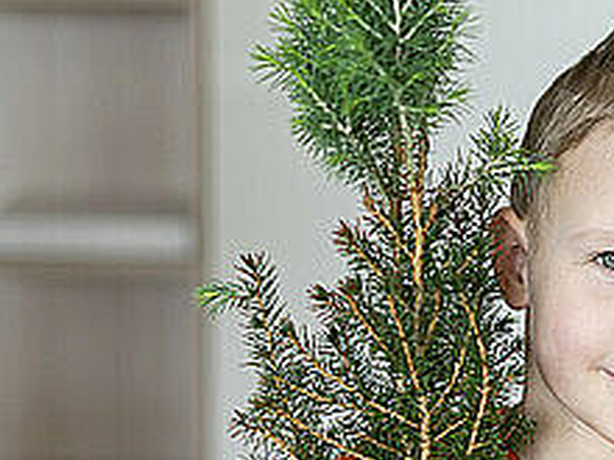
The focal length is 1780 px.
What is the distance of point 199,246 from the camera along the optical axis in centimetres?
222

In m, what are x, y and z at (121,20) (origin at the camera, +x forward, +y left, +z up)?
(2.72, 0.28, 0.31)

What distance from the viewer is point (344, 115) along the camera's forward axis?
72cm

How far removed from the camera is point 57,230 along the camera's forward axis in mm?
2445

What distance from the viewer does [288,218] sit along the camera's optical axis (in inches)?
85.2

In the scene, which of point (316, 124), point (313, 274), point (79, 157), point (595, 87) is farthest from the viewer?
point (79, 157)

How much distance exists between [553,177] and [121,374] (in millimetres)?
1881

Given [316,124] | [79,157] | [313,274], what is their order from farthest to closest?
[79,157] → [313,274] → [316,124]

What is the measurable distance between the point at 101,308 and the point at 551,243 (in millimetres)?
1886

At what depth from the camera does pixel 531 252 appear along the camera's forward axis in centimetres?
100

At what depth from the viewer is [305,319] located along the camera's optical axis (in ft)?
7.00

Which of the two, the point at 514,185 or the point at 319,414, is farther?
the point at 514,185

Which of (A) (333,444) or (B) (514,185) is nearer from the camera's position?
(A) (333,444)

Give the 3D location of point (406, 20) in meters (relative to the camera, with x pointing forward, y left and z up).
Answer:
(0.71, -0.04, 0.08)

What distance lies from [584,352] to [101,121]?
186 centimetres

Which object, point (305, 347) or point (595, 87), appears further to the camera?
point (595, 87)

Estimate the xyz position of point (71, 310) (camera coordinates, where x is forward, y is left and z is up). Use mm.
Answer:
(2798, 365, -127)

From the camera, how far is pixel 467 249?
2.51ft

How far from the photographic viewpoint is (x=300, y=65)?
727mm

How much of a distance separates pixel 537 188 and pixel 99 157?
1792 millimetres

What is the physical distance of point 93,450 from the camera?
2.80m

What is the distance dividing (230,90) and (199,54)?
6cm

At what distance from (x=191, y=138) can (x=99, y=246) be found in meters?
0.33
